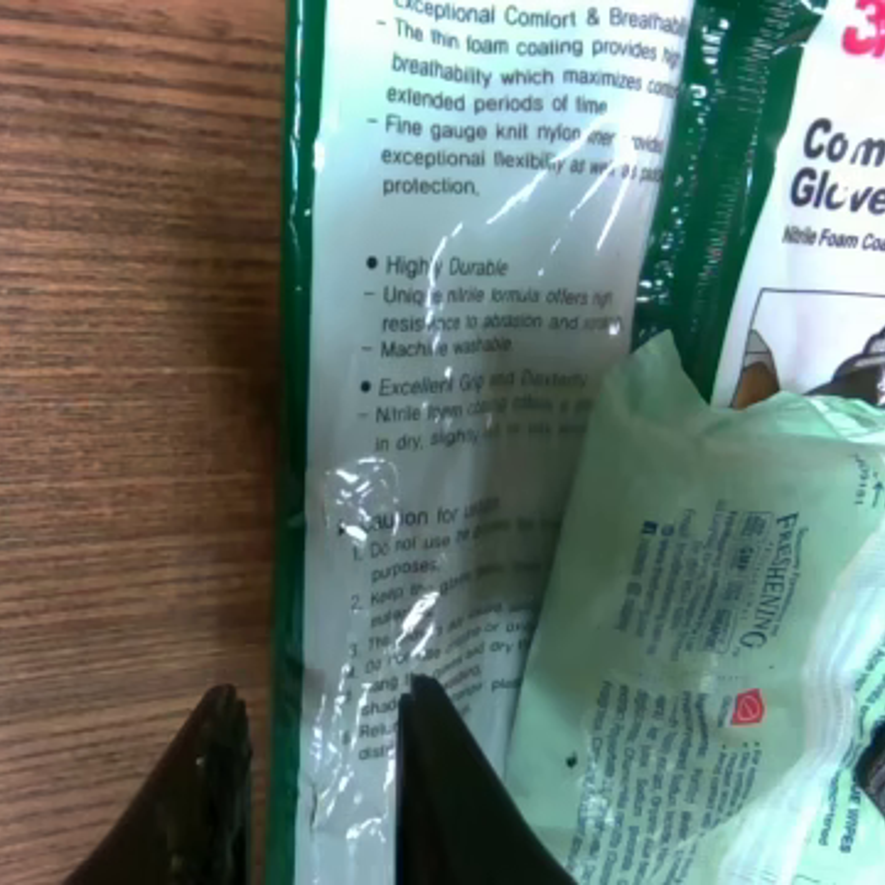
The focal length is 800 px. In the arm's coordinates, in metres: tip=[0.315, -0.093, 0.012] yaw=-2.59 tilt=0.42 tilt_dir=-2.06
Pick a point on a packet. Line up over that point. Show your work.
Packet: pixel (480, 111)
Where the gripper would land: (266, 643)
Error right in the picture ~ 0.024 m
Error up in the picture ~ 0.072 m
Picture right, in the arm's axes = (cos(yaw), sin(yaw)) = (cos(-2.59), sin(-2.59)) = (-0.852, -0.524)
Picture up, in the arm's axes = (-sin(yaw), cos(yaw)) = (0.524, -0.852)
Move = error right * picture right + error up * picture up = 0.024 * (-0.852, -0.524) + 0.072 * (0.524, -0.852) = (0.017, -0.074) m
New position = tip + move = (0.315, -0.093) + (0.017, -0.074) = (0.332, -0.167) m
Distance to move = sqrt(0.017**2 + (-0.074)**2) = 0.076 m
Already lined up (within 0.02 m)? 0.076 >= 0.02, so no
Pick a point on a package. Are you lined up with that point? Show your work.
Package: pixel (802, 586)
Where the gripper would land: (266, 643)
Error right in the picture ~ 0.068 m
Error up in the picture ~ 0.011 m
Picture right, in the arm's axes = (cos(yaw), sin(yaw)) = (cos(-2.59), sin(-2.59)) = (-0.852, -0.524)
Picture up, in the arm's axes = (-sin(yaw), cos(yaw)) = (0.524, -0.852)
Move = error right * picture right + error up * picture up = 0.068 * (-0.852, -0.524) + 0.011 * (0.524, -0.852) = (-0.052, -0.045) m
New position = tip + move = (0.315, -0.093) + (-0.052, -0.045) = (0.263, -0.138) m
Distance to move = sqrt((-0.052)**2 + (-0.045)**2) = 0.069 m
Lined up (within 0.02 m)? 0.069 >= 0.02, so no
